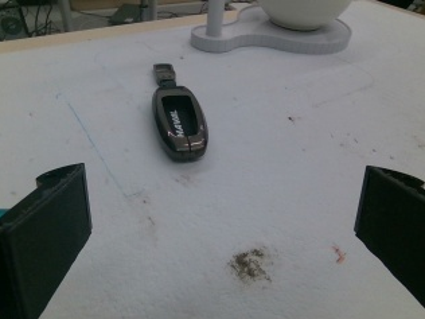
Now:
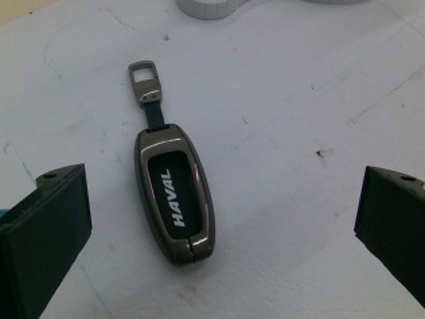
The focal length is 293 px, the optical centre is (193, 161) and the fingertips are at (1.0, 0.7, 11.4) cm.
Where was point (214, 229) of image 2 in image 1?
[207, 140]
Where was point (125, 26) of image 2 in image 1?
[154, 51]
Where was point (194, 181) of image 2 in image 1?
[195, 110]
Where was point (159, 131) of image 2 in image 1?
[172, 89]
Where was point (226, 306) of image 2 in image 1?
[213, 190]
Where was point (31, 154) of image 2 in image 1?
[76, 100]
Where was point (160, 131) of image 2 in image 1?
[172, 89]
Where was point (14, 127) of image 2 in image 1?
[66, 86]
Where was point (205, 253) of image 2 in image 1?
[199, 151]
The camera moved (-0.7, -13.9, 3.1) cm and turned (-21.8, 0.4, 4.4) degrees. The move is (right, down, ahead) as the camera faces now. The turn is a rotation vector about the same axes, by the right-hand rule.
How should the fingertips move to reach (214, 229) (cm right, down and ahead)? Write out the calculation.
Match in image 1: (207, 140)
Lens distortion: small
With the camera's turn undone = (207, 140) rotated by (21.8, -0.4, -4.4) degrees = (200, 18)
Disparity in y = 18 − 229 = -211 px
Pixels from centre = 18 − 161 = -143 px
Depth = (focal length × move down − pixels from centre × move ahead) ÷ disparity = (293 × (-13.9) − (-143) × 3.1) ÷ (-211) = (-4072.7 − (-443.3)) ÷ (-211) = -3629.4 ÷ (-211) = 17.2 cm
Right of the camera = (x − centre x) × depth ÷ focal length = (214 − 193) × 17.2 ÷ 293 = 1.2 cm
Down from the camera = (y − centre y) × depth ÷ focal length = (229 − 161) × 17.2 ÷ 293 = 4.0 cm
From the fingertips = (right, down, depth) − fingertips = (1.2, 4.0, 17.2) − (1.0, 0.7, 11.4) = (0.2, 3.3, 5.8) cm
Would closing now pinch that exact spot? no
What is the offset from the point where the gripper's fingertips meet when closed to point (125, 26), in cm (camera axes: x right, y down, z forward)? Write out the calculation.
Match in image 1: (154, 51)
Lens distortion: small
With the camera's turn undone = (154, 51) rotated by (21.8, -0.4, -4.4) degrees = (126, -102)
Disparity in y = -102 − 26 = -128 px
Pixels from centre = -102 − 161 = -263 px
Depth = (focal length × move down − pixels from centre × move ahead) ÷ disparity = (293 × (-13.9) − (-263) × 3.1) ÷ (-128) = (-4072.7 − (-815.3)) ÷ (-128) = -3257.4 ÷ (-128) = 25.4 cm
Right of the camera ≈ -6.0 cm
Down from the camera ≈ -11.9 cm
From the fingertips = (right, down, depth) − fingertips = (-6.0, -11.9, 25.4) − (1.0, 0.7, 11.4) = (-7.0, -12.6, 14.0) cm
Would closing now pinch that exact spot? no
